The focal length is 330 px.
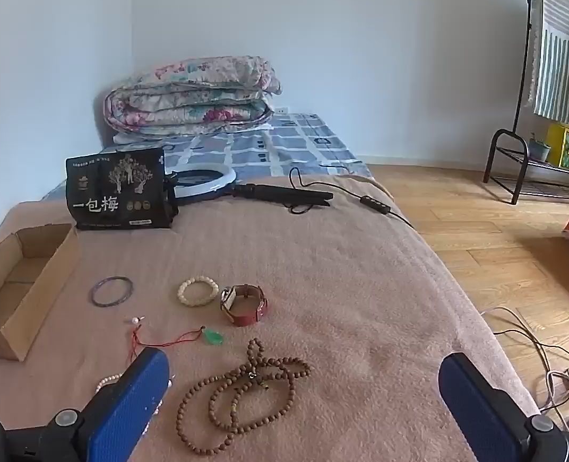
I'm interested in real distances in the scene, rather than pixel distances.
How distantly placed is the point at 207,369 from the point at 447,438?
262 mm

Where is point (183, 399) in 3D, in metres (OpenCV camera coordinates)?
(-0.104, 0.168, 0.288)

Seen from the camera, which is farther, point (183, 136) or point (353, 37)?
point (353, 37)

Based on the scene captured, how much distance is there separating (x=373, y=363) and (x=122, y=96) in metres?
1.325

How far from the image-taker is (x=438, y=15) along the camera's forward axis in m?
1.469

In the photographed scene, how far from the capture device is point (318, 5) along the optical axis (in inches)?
57.01

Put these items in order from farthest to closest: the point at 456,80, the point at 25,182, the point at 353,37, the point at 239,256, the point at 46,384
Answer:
1. the point at 456,80
2. the point at 353,37
3. the point at 25,182
4. the point at 239,256
5. the point at 46,384

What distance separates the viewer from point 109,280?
45.8 centimetres

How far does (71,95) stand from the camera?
3.129ft

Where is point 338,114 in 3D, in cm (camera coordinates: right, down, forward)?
(30.2, -67.4, 178.2)

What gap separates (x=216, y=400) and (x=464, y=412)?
273mm

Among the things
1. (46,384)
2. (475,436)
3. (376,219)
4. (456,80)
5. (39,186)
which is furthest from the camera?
(456,80)

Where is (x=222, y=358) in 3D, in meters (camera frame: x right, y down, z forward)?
(-0.071, 0.141, 0.341)

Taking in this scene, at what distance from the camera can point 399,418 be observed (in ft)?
0.882

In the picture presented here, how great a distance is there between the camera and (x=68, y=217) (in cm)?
64.8

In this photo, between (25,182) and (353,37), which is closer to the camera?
(25,182)

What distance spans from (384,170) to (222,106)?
3.472 ft

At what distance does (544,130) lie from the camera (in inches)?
61.53

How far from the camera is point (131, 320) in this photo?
15.19 inches

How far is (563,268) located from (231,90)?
5.149ft

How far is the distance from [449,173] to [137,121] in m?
1.789

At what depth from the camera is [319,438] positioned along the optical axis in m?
0.256

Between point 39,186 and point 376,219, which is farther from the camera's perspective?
point 39,186
